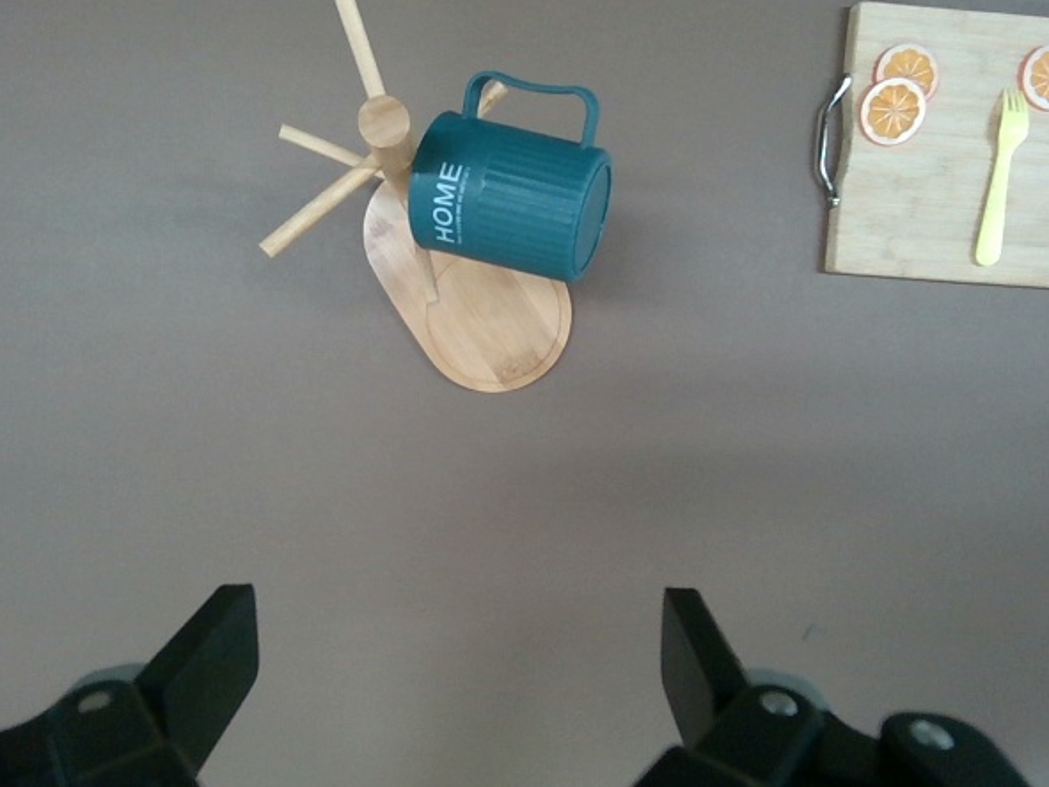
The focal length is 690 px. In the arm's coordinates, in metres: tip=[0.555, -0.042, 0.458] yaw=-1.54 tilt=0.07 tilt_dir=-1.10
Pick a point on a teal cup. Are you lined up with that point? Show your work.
Teal cup: at (506, 196)
Where the gripper would land: (457, 408)
Error right in the image ≈ 0.029 m
Error up in the image ≈ 0.141 m
Image right, in the arm's axes = (cos(yaw), sin(yaw)) = (cos(-1.54), sin(-1.54)) = (0.031, -1.000)
Image up, in the arm's axes = (-sin(yaw), cos(yaw)) = (1.000, 0.031)
Move = error right · image right + error up · image up = 0.029 · (0.031, -1.000) + 0.141 · (1.000, 0.031) = (0.142, -0.025) m
New position = tip + move = (0.555, -0.042) + (0.142, -0.025) = (0.697, -0.067) m
Length of the move = √(0.142² + (-0.025)²) = 0.144 m
Lined up (within 0.02 m)? 0.144 ≥ 0.02, so no
